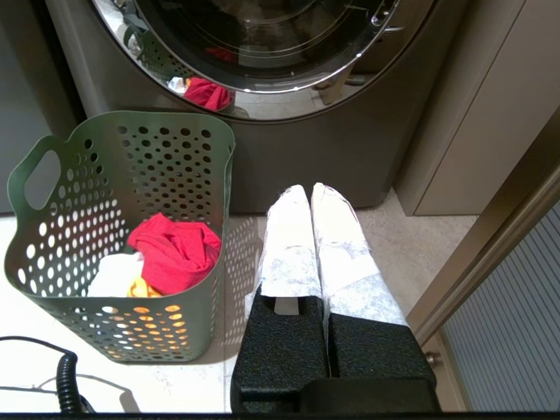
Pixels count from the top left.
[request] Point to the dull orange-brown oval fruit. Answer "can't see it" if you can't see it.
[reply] can't see it
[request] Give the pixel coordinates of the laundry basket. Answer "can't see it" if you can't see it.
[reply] [77, 245]
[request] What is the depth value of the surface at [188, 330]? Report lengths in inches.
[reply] 22.1
